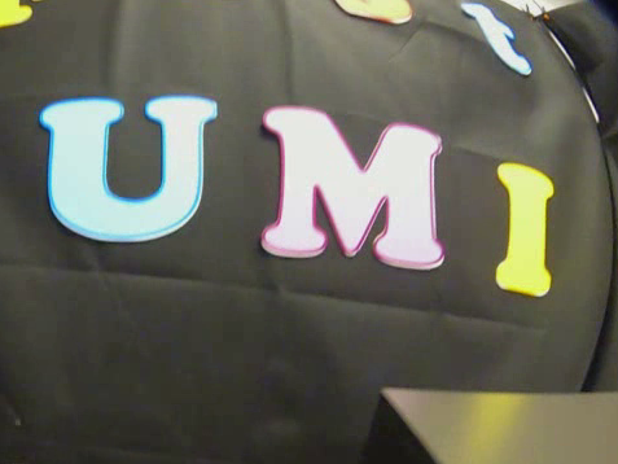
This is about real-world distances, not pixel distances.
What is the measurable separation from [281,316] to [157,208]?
301 millimetres

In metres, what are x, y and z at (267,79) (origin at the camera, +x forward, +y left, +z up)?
(0.769, 0.049, 0.332)

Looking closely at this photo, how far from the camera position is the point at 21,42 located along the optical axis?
67.9cm

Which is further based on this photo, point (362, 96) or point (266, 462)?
point (362, 96)

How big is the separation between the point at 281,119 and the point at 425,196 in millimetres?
304

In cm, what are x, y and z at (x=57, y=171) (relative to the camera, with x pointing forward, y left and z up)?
(65.9, 42.7, 14.4)

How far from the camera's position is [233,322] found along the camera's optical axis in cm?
70.1

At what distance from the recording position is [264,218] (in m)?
0.736

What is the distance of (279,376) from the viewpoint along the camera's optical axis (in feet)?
2.321

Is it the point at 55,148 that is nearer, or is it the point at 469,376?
the point at 55,148

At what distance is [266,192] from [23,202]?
43.7 cm

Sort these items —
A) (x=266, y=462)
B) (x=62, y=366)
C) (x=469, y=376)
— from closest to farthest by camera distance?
(x=62, y=366) → (x=266, y=462) → (x=469, y=376)

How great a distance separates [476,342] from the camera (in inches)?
31.51

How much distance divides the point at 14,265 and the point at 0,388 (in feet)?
0.927

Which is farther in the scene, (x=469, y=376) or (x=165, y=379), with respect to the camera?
(x=469, y=376)

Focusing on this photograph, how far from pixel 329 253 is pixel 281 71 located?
1.309 feet

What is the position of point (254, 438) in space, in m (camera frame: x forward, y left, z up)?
(0.685, 0.076, -0.423)

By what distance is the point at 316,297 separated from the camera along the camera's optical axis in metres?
0.740

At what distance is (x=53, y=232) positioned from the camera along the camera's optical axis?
649mm

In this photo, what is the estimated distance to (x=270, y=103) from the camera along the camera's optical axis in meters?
0.763

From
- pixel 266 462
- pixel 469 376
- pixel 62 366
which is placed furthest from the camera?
pixel 469 376

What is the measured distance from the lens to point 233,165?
73.5cm

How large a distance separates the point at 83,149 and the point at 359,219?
1.664ft
